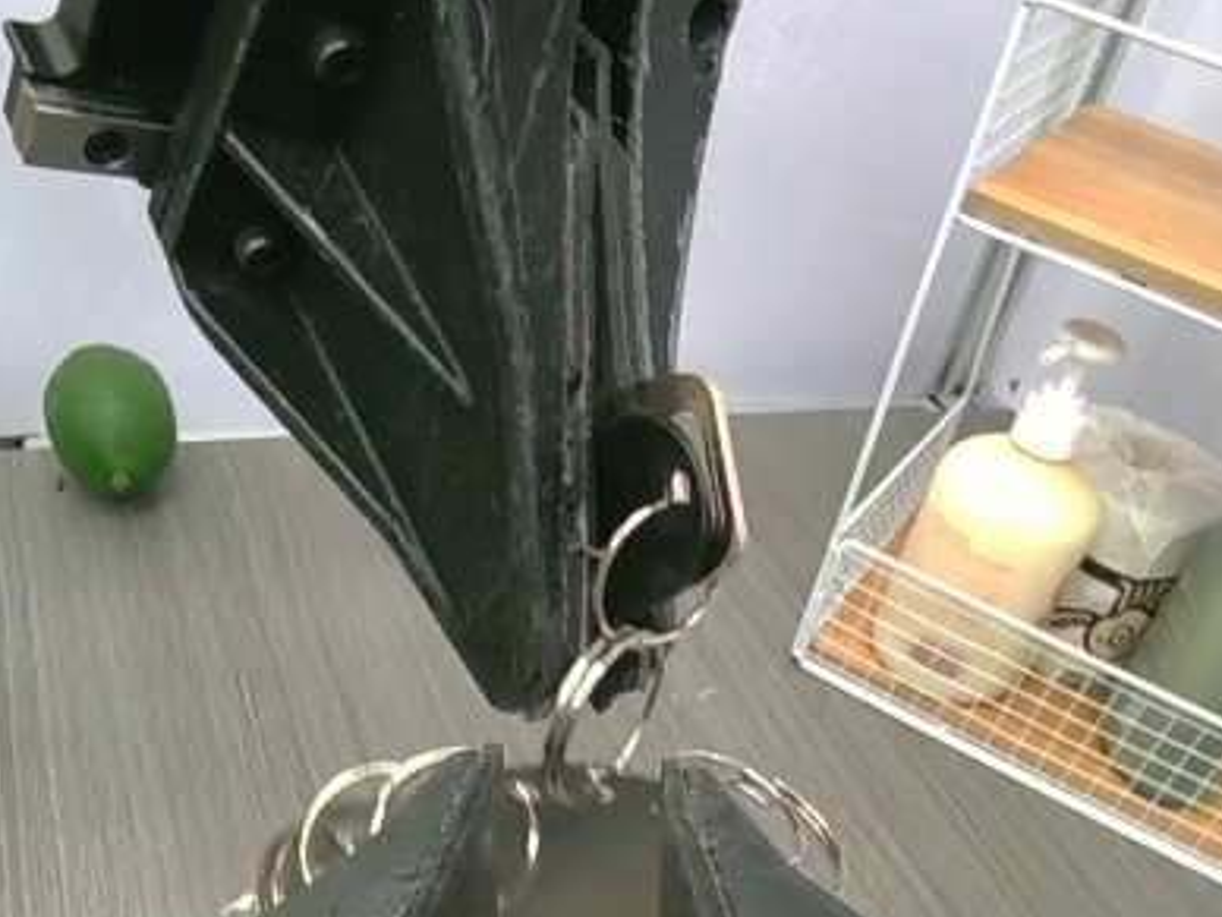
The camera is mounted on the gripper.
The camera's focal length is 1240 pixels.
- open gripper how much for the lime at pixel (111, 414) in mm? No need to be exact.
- 61 mm
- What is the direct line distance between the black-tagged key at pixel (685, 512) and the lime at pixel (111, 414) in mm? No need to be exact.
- 538 mm
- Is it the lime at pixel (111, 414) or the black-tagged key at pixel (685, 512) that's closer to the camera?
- the black-tagged key
